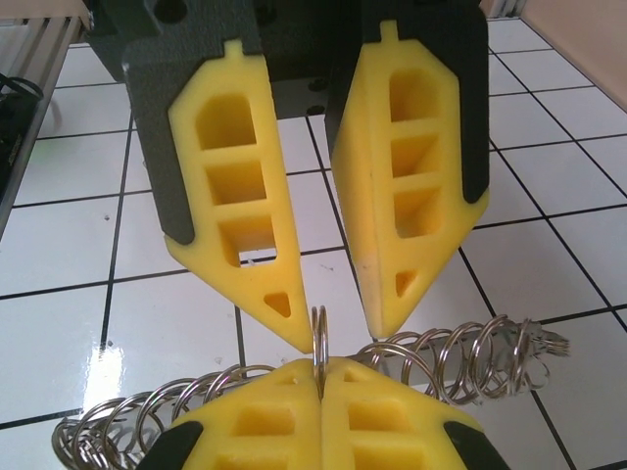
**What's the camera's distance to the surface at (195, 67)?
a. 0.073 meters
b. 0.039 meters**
a

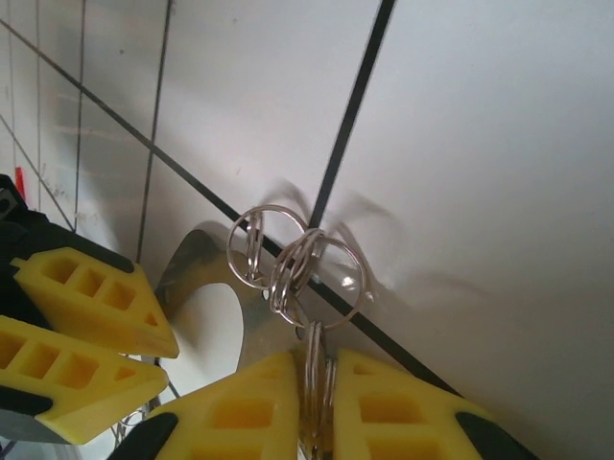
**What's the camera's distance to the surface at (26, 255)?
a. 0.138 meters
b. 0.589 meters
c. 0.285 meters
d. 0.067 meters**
a

